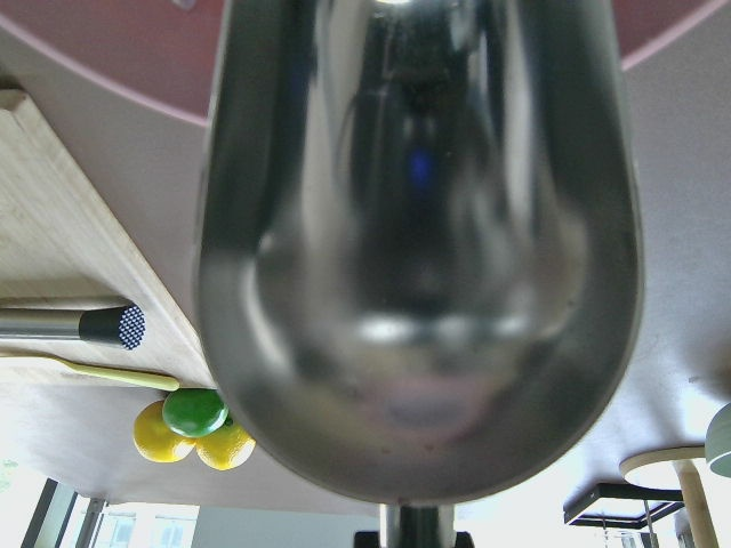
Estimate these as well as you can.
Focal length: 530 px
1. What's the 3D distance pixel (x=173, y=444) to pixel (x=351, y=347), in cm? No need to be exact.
around 52 centimetres
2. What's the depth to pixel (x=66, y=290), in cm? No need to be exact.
around 37 centimetres
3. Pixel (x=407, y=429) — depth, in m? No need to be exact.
around 0.09 metres
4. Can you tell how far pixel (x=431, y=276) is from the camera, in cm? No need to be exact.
around 9 centimetres
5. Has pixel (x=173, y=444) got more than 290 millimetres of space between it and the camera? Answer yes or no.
yes
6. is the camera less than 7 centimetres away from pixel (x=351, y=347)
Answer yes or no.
no
